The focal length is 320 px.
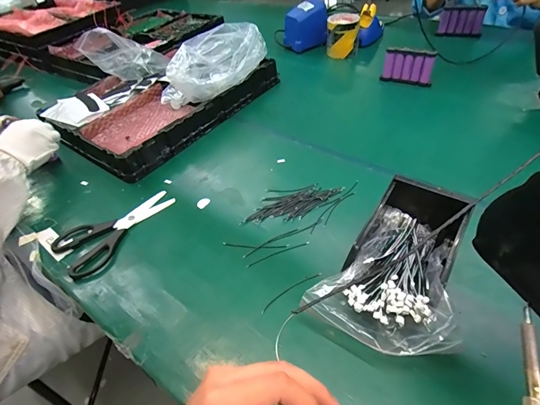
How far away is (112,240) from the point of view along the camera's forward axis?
0.51 m

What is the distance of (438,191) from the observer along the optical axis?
1.416ft

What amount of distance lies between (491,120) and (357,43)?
0.44m

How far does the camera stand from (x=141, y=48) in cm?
80.8

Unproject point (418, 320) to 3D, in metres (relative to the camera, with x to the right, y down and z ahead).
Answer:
(0.150, 0.119, 0.325)

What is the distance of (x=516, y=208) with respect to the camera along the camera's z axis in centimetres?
25.7

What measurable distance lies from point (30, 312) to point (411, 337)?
2.156 ft

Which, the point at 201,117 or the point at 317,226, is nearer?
the point at 317,226

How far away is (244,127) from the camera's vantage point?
731 mm

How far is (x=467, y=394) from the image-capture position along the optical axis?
0.33m

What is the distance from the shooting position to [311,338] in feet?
1.23

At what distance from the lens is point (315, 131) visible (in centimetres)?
70.7

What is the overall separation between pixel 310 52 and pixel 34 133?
772 mm

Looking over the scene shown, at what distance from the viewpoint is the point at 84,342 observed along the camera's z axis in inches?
26.32

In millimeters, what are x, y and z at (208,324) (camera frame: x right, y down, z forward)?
(-77, 151, 400)

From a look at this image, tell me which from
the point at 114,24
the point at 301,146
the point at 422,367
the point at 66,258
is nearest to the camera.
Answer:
the point at 422,367

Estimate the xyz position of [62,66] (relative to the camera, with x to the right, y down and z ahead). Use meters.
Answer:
(-0.713, -0.469, 1.108)

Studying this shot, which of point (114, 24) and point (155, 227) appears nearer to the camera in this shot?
point (155, 227)

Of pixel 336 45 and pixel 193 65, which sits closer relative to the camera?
pixel 193 65

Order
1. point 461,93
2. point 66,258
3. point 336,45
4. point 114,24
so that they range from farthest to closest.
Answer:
point 114,24
point 336,45
point 461,93
point 66,258

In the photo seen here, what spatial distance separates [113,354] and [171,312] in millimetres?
950

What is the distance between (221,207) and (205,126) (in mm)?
250

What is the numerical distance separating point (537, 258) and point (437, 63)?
0.70m
